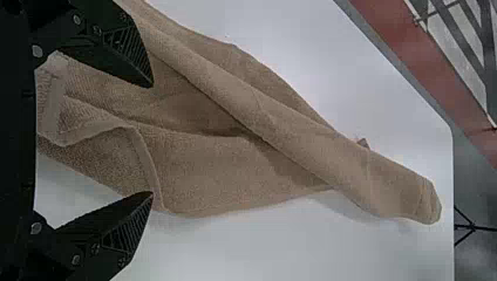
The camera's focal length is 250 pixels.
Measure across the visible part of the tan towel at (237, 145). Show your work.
Actual span: about 19.7 cm
Edge pixels: (203, 216), (273, 73)
Apparent span = sqrt((273 - 203)^2 + (216 - 73)^2) = 159 px
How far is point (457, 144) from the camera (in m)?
3.177
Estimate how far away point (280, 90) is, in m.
0.337
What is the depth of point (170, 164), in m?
0.250
